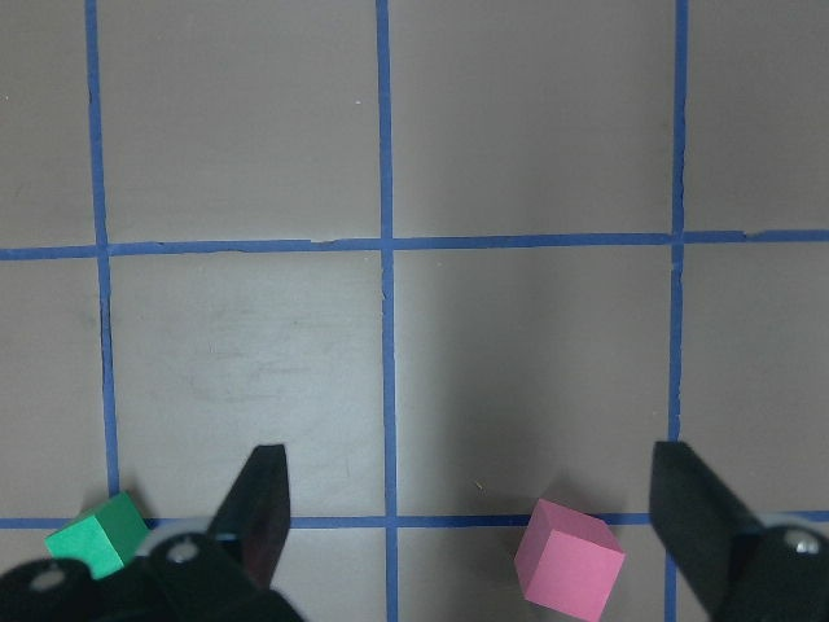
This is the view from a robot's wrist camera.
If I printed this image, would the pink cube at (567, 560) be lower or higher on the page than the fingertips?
Lower.

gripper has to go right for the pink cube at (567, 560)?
Yep.

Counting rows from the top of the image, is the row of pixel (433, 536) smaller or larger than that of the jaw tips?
Larger.

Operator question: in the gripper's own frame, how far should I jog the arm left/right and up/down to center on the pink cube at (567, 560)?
Right: 9.1 cm; down: 21.1 cm.

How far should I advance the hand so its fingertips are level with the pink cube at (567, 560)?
Approx. 26.5 cm.

